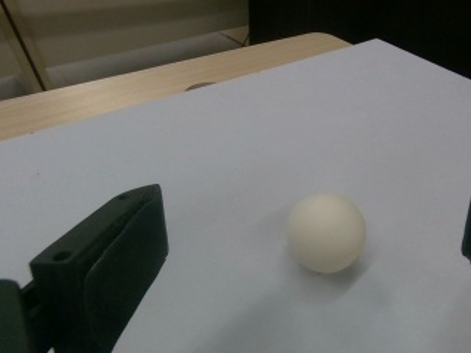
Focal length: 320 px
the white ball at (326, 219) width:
0.037m
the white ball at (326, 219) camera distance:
0.145m
